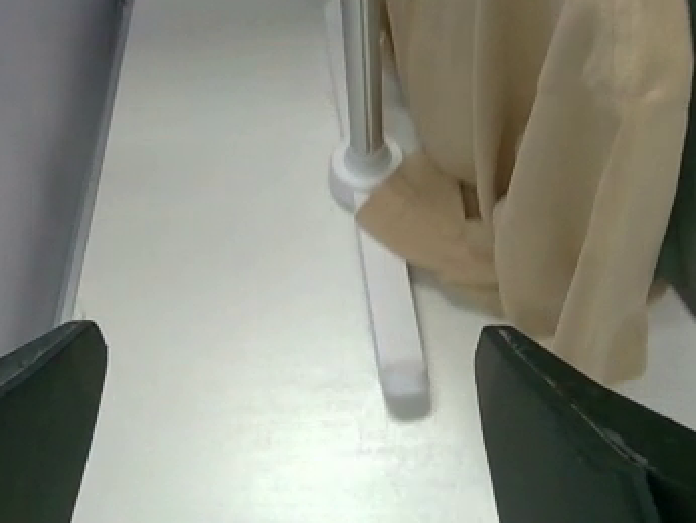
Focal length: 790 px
Q: So how far away from us is point (x=214, y=427) in this picture? (Unit: mm) Tell me briefly.
A: 524 mm from the camera.
Q: Tell me the distance between the camera and point (x=650, y=471). (Unit: mm) Tell me briefly.
A: Point (x=650, y=471) sits about 78 mm away.
Q: how far apart point (x=234, y=431) and point (x=143, y=53)
(Unit: mm) Tell me briefly.
A: About 381 mm apart.
Q: Of point (x=93, y=13) and point (x=135, y=244), is the latter farther from the camera?
A: No
Q: Of point (x=143, y=53) and point (x=234, y=431), which one is farther from the camera? Tell me briefly.
A: Point (x=143, y=53), by depth.
Q: Please give distance of point (x=214, y=427) from point (x=93, y=13). (Unit: mm) Tell me briefly.
A: The distance is about 438 mm.
Q: dist point (x=246, y=334) to point (x=135, y=244)? (Unit: mm) Tell me briefly.
A: My estimate is 125 mm.
Q: Would you say point (x=246, y=334) sits under 900 mm away from the camera?
A: Yes
